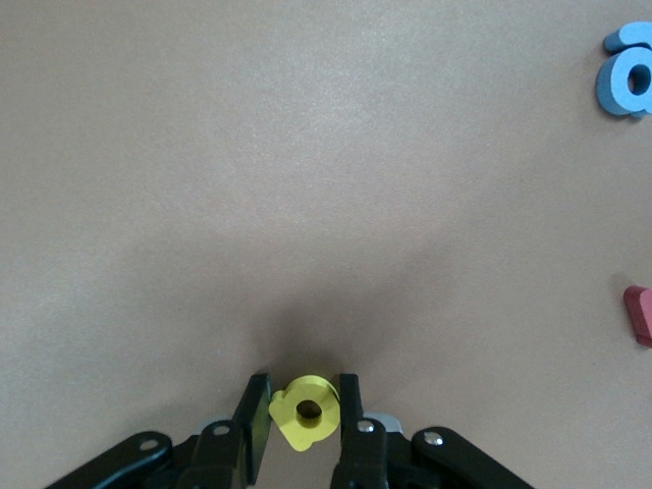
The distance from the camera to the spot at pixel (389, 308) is 15.9 centimetres.
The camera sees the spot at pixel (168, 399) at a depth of 15.4 centimetres.
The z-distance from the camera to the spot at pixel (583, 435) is 17.4 centimetres.
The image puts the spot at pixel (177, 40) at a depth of 14.2 centimetres.
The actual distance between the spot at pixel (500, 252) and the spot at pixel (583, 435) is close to 9.3 centimetres.
